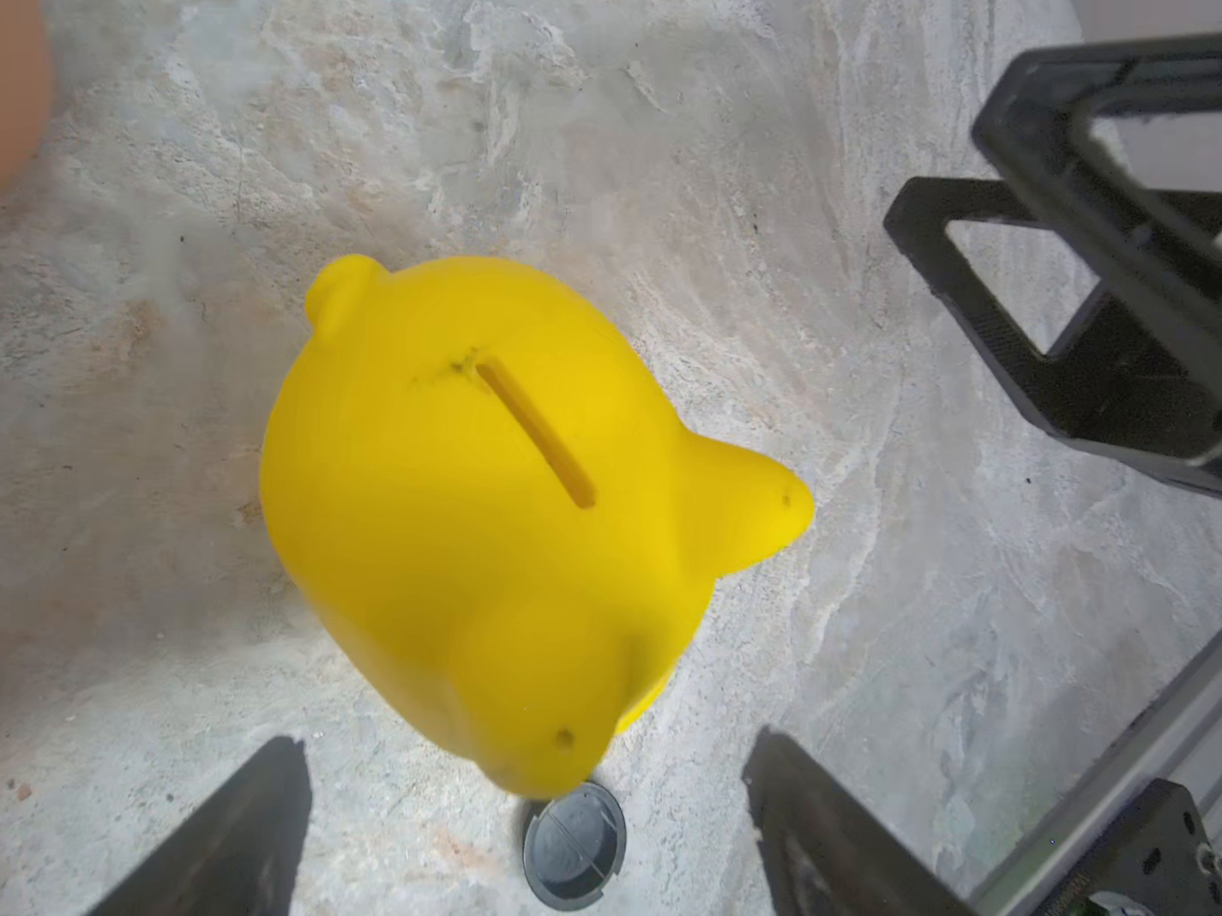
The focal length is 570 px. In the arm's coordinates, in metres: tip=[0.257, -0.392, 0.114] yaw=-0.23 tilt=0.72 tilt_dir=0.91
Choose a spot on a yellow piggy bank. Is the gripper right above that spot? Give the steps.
Yellow piggy bank: pixel (474, 492)
Going straight down, the gripper lands at: (531, 751)
Error right in the picture ≈ -0.008 m
Error up in the picture ≈ 0.040 m
Picture right, in the arm's axes = (cos(yaw), sin(yaw)) = (cos(-0.23), sin(-0.23)) = (0.974, -0.228)
Picture up, in the arm's axes = (-sin(yaw), cos(yaw)) = (0.228, 0.974)
Move = error right · picture right + error up · picture up = -0.008 · (0.974, -0.228) + 0.040 · (0.228, 0.974) = (0.001, 0.041) m
Goal = tip + move = (0.257, -0.392) + (0.001, 0.041) = (0.258, -0.351) m
Distance to move = √(0.001² + 0.041²) = 0.041 m
Lined up (within 0.02 m)? 0.041 ≥ 0.02, so no
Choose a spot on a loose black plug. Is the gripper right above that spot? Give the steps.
Loose black plug: pixel (573, 846)
Going straight down, the gripper lands at: (531, 751)
Error right in the picture ≈ 0.049 m
Error up in the picture ≈ -0.064 m
Picture right, in the arm's axes = (cos(yaw), sin(yaw)) = (cos(-0.23), sin(-0.23)) = (0.974, -0.228)
Picture up, in the arm's axes = (-sin(yaw), cos(yaw)) = (0.228, 0.974)
Move = error right · picture right + error up · picture up = 0.049 · (0.974, -0.228) + (-0.064) · (0.228, 0.974) = (0.033, -0.074) m
Goal = tip + move = (0.257, -0.392) + (0.033, -0.074) = (0.290, -0.466) m
Distance to move = √(0.033² + (-0.074)²) = 0.081 m
Lined up (within 0.02 m)? 0.081 ≥ 0.02, so no
